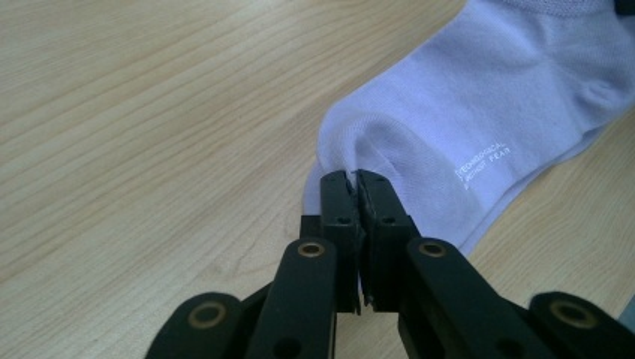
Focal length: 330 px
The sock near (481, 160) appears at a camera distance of 16 cm.
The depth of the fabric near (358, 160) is 12 cm.
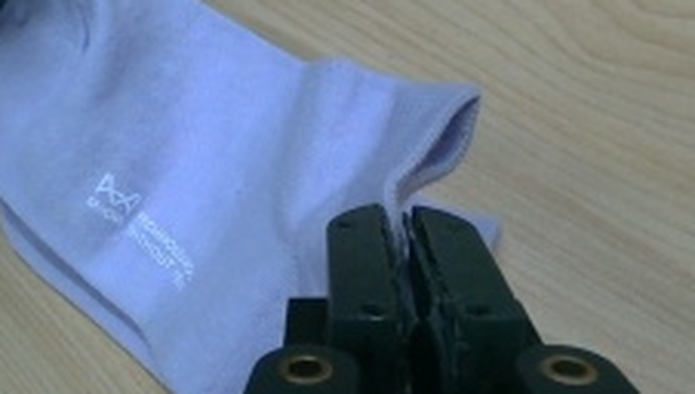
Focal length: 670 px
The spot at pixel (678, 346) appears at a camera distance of 16 cm.
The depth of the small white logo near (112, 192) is 18 cm.
